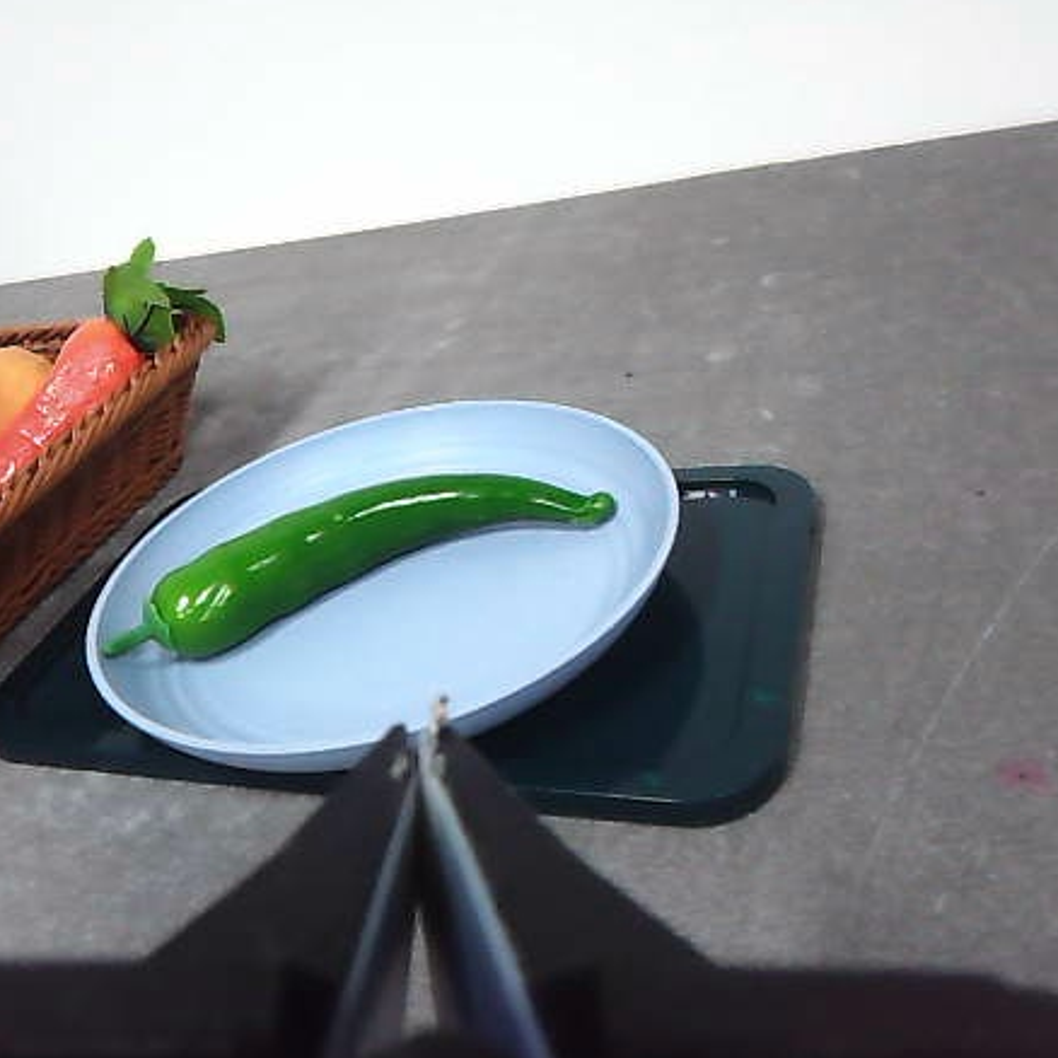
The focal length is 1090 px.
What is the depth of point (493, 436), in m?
0.42
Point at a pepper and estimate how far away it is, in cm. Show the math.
Location: (269, 571)
Edges: (143, 620), (545, 483)
Apparent size = √((545 - 143)² + (620 - 483)²) = 425 px
Real size ≈ 14.5 cm
Depth = focal length · real size / apparent size = 1090 · 14.5 / 425 = 37.2 cm
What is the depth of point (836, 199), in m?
0.61
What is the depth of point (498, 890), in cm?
8.9
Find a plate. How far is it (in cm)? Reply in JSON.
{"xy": [484, 619], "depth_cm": 35.1}
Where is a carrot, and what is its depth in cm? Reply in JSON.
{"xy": [97, 358], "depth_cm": 48.2}
